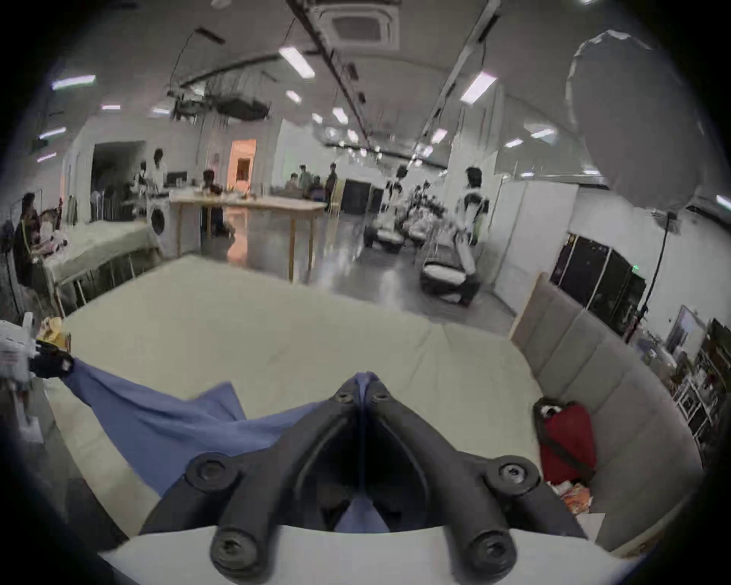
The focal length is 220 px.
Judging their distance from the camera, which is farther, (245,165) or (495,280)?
(245,165)

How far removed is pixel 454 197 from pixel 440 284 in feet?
12.748

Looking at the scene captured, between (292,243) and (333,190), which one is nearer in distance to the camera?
(292,243)

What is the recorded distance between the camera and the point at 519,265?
240.3 cm

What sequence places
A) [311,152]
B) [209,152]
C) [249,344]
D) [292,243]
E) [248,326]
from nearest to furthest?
1. [249,344]
2. [248,326]
3. [292,243]
4. [209,152]
5. [311,152]

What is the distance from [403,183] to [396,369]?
11.329 feet

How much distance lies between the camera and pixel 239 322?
0.689 m

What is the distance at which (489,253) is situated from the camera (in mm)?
3231

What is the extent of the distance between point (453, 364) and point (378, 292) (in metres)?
1.584

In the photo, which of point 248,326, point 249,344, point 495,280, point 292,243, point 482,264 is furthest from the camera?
point 482,264

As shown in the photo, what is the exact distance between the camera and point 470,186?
6.728 ft

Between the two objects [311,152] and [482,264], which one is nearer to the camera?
[482,264]

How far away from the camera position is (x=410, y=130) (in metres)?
6.534

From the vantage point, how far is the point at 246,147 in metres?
5.546

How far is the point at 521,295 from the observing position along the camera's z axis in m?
2.281

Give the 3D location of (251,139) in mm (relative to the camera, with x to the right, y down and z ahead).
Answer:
(-3806, -5106, 5397)

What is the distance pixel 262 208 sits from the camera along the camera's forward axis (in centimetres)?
164.5

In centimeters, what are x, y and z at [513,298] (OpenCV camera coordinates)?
(196.4, 7.2, 243.6)

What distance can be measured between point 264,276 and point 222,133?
809.4 centimetres

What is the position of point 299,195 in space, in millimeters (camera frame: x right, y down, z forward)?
(-1959, -2890, 5846)

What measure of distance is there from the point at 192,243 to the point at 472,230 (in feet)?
11.328

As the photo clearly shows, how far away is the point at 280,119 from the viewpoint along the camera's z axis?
503.4 cm

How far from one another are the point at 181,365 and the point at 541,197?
11.382 ft
